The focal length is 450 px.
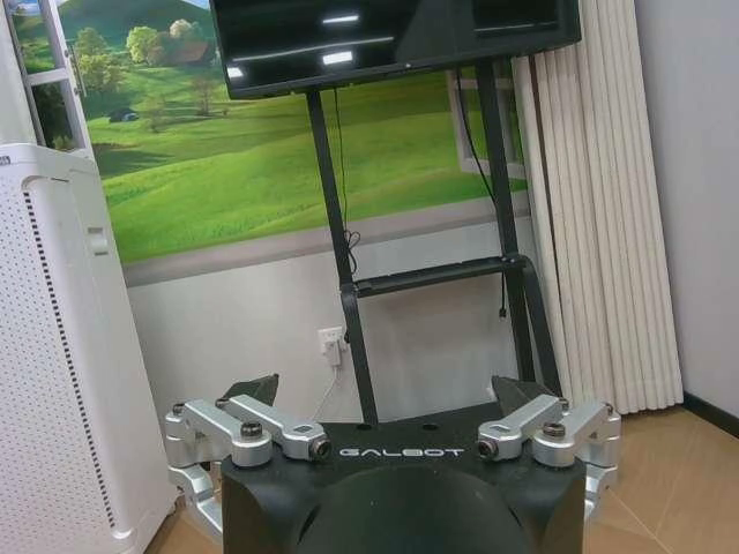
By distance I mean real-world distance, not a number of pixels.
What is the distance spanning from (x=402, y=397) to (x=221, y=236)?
2.732ft

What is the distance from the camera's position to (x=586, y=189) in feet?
4.464

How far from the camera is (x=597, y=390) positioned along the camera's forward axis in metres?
1.376

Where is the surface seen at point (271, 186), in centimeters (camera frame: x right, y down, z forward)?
(-30.3, -31.0, 148.5)

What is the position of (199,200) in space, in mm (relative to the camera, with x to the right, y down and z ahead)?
(-545, -266, 1487)

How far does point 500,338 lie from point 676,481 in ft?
2.025

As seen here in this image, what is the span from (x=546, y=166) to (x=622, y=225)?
29.5 centimetres

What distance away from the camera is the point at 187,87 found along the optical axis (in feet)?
4.726

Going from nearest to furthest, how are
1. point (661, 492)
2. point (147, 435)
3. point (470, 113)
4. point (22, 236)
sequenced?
point (22, 236) < point (661, 492) < point (147, 435) < point (470, 113)

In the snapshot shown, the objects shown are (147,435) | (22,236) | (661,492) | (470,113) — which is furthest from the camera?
(470,113)

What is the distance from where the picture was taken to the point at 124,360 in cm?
119.6

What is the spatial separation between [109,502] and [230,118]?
1.137 meters

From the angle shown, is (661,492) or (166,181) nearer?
(661,492)

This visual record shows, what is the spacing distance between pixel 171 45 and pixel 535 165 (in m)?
1.200

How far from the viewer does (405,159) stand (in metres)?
1.480

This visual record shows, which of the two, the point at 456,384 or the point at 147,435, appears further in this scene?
the point at 456,384

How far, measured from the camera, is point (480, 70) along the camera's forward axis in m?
1.334

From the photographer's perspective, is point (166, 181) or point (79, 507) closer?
point (79, 507)

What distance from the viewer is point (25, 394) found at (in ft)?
3.328

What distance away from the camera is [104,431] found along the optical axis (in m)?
1.055

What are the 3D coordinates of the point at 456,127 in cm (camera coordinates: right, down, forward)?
(30.2, -50.0, 147.0)

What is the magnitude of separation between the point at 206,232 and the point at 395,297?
66.9 cm

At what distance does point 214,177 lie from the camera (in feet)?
4.850
